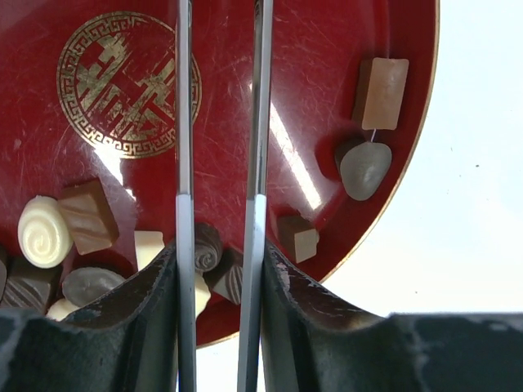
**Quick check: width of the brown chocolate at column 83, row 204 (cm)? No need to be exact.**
2 centimetres

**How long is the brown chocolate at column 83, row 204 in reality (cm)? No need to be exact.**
4 centimetres

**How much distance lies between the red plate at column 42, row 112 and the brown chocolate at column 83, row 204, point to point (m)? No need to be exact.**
0.05 metres

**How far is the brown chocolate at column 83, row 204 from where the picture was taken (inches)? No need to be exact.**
7 inches

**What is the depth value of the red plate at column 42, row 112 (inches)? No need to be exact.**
7 inches

